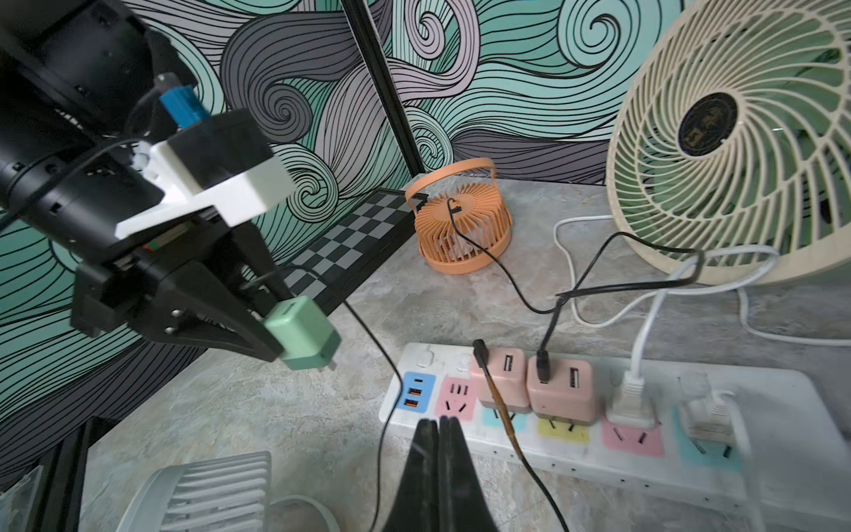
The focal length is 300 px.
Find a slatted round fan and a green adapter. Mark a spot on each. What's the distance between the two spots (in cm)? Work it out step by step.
Slatted round fan: at (728, 165), depth ≈ 22.5 cm
Green adapter: at (299, 326), depth ≈ 19.7 cm
Offset in the image plane ≈ 32.9 cm
Depth offset = 22.5 − 19.7 = 2.8 cm
Straight-line distance = √(offset in the image plane² + depth offset²) = √(32.9² + 2.8²) = 33.0 cm
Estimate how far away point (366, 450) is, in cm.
29.3
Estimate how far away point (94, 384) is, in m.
0.470
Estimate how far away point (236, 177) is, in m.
0.138
